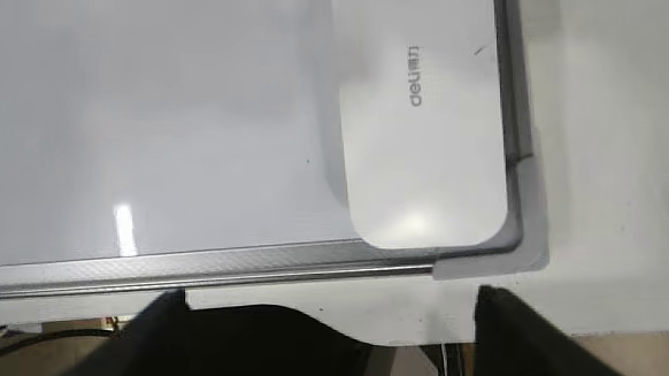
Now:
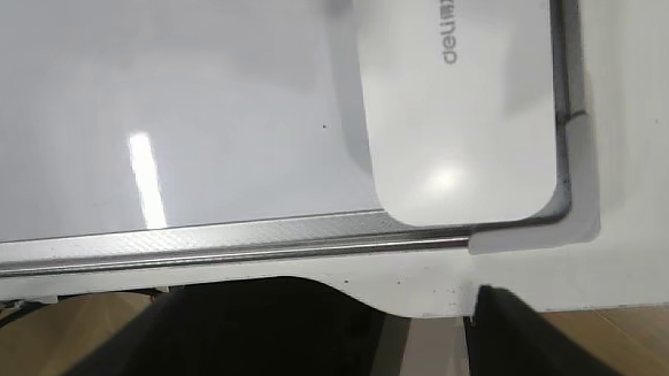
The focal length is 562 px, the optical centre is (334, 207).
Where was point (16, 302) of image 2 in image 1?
[0, 331]
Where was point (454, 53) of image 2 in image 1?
[419, 97]
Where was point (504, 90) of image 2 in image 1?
[462, 129]
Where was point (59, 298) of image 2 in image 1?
[42, 325]
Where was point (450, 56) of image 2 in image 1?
[416, 100]
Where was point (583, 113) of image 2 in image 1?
[531, 155]
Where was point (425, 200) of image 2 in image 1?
[395, 226]
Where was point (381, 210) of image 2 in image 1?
[355, 240]
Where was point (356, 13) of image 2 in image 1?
[338, 61]
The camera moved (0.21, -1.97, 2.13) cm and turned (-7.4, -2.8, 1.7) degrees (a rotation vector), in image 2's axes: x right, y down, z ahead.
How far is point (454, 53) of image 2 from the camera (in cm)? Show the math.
Same point in image 1: (419, 97)
Lens distortion: small
With the camera's turn undone = (419, 97) rotated by (7.4, 2.8, -1.7) degrees = (446, 15)
Shift in y = 15 - 53 = -38 px
Pixels from centre = 15 - 207 = -192 px
Depth = (focal length * move down - pixels from centre * move ahead) / shift = (562 * (-1.97) - (-192) * 2.13) / (-38) = (-1107.14 - (-408.96)) / (-38) = -698.18 / (-38) = 18.4 cm
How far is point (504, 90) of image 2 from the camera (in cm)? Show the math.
Same point in image 1: (462, 129)
Lens distortion: small
With the camera's turn undone = (462, 129) rotated by (7.4, 2.8, -1.7) degrees = (492, 47)
Shift in y = 47 - 90 = -43 px
Pixels from centre = 47 - 207 = -160 px
Depth = (focal length * move down - pixels from centre * move ahead) / shift = (562 * (-1.97) - (-160) * 2.13) / (-43) = (-1107.14 - (-340.8)) / (-43) = -766.34 / (-43) = 17.8 cm
